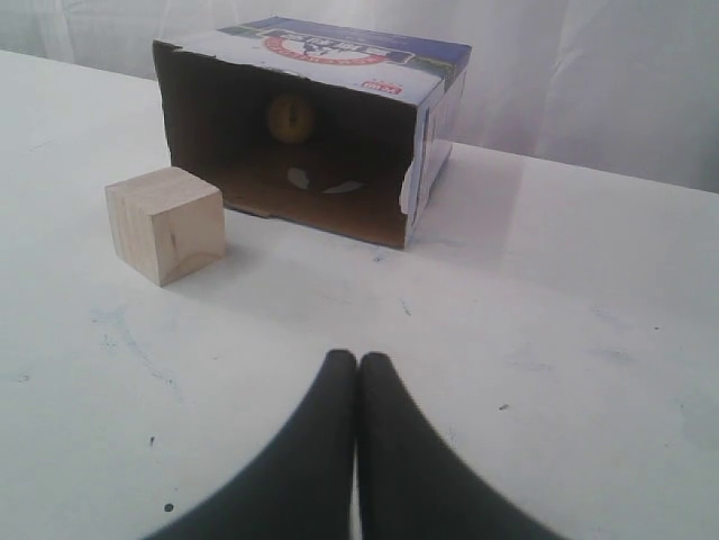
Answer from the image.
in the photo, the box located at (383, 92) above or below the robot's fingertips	above
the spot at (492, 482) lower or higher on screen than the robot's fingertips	lower
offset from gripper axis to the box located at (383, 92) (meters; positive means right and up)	(0.02, 0.03)
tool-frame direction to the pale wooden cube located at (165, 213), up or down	down
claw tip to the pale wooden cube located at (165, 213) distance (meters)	0.31
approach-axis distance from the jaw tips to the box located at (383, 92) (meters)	0.35
